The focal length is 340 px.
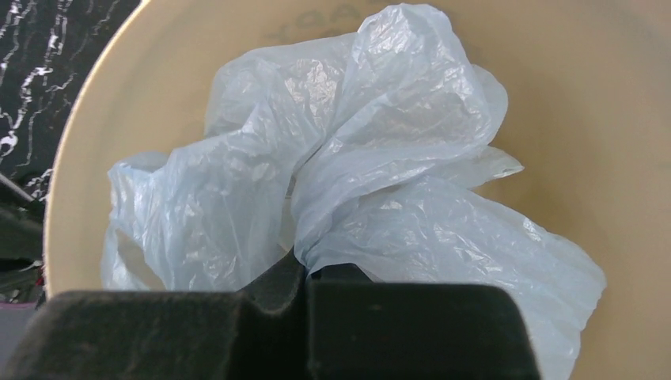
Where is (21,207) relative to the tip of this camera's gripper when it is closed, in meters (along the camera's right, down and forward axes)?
(-0.382, -0.001, 0.271)

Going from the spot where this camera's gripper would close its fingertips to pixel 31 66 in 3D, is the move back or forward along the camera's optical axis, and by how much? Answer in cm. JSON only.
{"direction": "forward", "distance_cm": 26.5}

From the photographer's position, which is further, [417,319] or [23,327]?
[23,327]

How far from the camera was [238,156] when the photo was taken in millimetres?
129

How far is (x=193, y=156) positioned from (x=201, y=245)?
0.033 m

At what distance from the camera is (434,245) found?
0.125m

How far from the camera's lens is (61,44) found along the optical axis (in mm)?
404

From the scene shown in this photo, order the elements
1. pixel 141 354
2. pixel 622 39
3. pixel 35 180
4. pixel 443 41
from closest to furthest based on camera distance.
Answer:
1. pixel 141 354
2. pixel 622 39
3. pixel 443 41
4. pixel 35 180

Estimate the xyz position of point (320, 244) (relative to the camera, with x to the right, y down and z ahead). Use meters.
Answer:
(-0.005, 0.017, 0.116)

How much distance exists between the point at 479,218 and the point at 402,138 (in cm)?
4.2

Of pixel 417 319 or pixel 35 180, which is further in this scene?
pixel 35 180

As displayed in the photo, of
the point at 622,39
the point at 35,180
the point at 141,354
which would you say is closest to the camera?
the point at 141,354

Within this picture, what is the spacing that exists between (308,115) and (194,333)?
4.48 inches

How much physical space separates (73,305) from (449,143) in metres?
0.126

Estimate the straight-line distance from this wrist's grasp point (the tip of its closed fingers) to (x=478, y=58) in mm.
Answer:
112

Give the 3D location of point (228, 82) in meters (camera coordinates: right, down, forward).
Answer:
(-0.045, -0.046, 0.142)

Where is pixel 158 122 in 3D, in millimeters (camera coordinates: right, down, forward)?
(-76, -30, 146)

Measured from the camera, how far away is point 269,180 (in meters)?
0.133

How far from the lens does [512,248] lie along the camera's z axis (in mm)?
129

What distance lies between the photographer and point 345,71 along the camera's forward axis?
0.137 meters

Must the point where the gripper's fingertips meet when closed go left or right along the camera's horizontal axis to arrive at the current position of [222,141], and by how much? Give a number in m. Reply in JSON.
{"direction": "left", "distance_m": 0.035}

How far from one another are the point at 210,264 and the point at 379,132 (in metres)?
0.082

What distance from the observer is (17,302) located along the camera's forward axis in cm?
44.8

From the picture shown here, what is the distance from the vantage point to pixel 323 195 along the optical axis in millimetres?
125

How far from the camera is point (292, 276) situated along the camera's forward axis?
8.9 cm

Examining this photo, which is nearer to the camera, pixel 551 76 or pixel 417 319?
pixel 417 319

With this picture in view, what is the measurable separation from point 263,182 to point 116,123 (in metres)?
0.061
